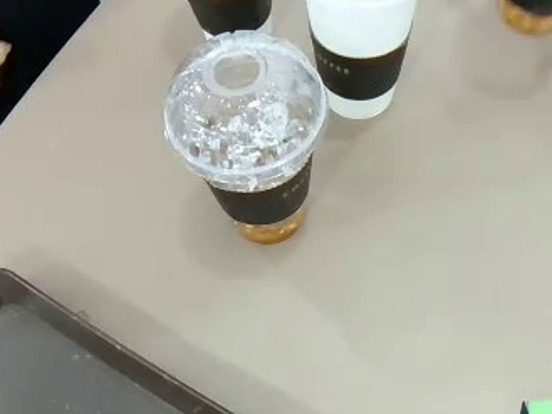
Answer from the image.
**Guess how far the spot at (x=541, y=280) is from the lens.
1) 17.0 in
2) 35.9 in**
1

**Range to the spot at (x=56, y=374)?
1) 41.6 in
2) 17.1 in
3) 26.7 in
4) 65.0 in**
2

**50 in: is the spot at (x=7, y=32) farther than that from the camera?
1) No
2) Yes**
1

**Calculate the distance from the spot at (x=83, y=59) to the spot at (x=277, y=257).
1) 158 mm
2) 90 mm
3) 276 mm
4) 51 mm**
3

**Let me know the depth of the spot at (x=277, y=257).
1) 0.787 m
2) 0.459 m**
2

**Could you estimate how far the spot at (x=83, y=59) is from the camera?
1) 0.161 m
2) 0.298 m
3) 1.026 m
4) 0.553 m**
4

